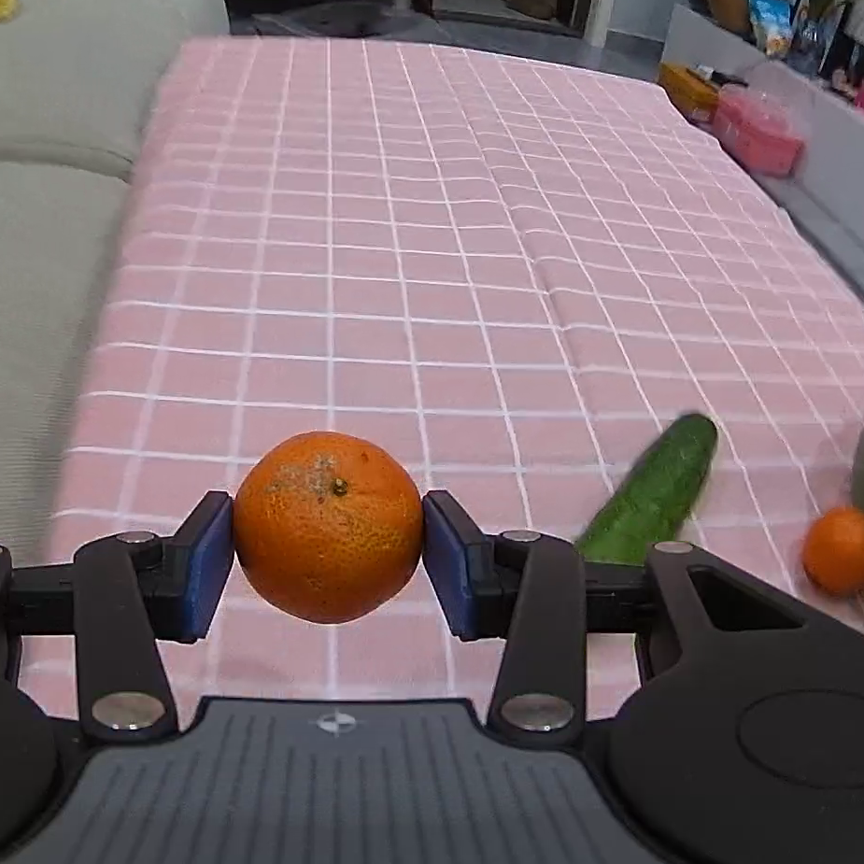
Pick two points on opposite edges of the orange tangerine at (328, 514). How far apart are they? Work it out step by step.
Physical span ≈ 4.0 cm
Endpoints: (328, 431), (328, 624)
Apparent span = 624 - 431 = 193 px
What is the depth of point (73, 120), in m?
0.66
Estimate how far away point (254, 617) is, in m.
0.28
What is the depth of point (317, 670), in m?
0.26
